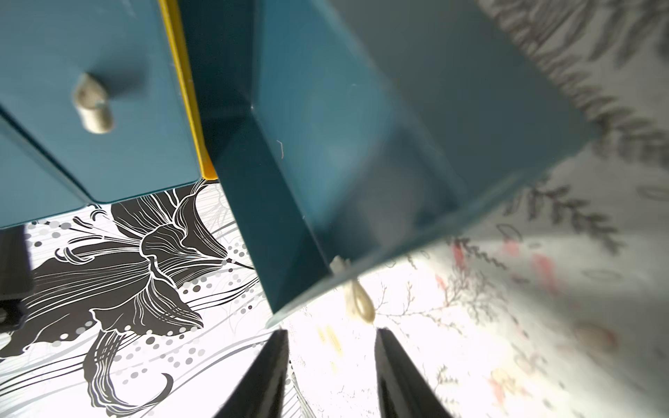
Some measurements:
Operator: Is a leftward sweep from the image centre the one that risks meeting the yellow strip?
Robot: yes
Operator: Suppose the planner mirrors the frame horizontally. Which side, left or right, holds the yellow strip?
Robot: right
